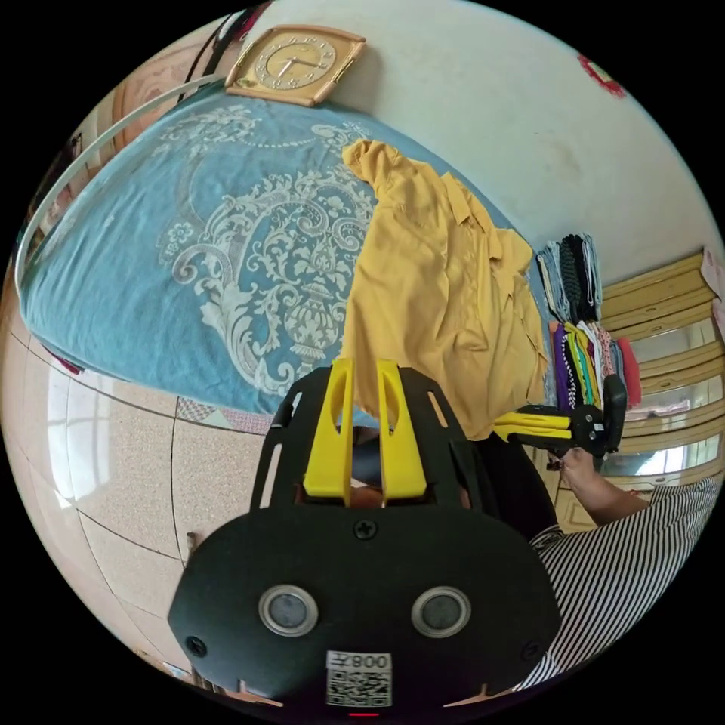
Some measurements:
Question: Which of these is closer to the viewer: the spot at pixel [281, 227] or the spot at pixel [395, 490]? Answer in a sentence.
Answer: The spot at pixel [395, 490] is closer.

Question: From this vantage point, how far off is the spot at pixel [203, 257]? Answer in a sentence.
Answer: The camera is 0.23 m from the spot at pixel [203, 257].

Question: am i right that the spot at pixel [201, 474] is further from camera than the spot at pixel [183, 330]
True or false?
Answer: True

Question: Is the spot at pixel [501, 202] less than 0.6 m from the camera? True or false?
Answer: False

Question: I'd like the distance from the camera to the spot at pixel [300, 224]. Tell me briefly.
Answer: 0.30 m or so.

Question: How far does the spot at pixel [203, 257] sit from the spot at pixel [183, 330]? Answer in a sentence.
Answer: I get 0.11 m.

